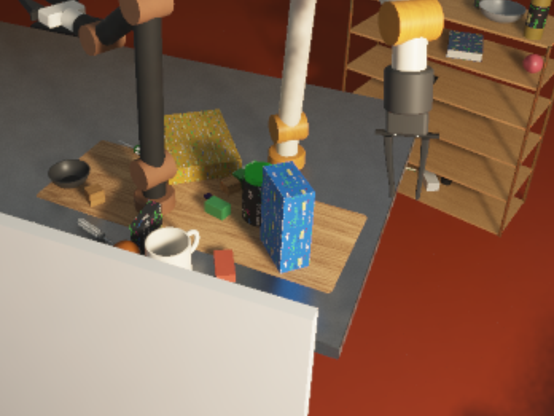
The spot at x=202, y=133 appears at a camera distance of 1.63 m.
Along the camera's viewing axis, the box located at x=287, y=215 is 1.25 m out.
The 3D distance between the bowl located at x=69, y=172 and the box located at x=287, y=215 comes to 0.57 m.
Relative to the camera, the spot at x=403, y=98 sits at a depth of 1.01 m.
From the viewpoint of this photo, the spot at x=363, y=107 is 1.83 m away.
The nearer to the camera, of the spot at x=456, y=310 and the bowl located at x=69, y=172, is the bowl located at x=69, y=172.
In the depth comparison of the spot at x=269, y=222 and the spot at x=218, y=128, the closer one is the spot at x=269, y=222.
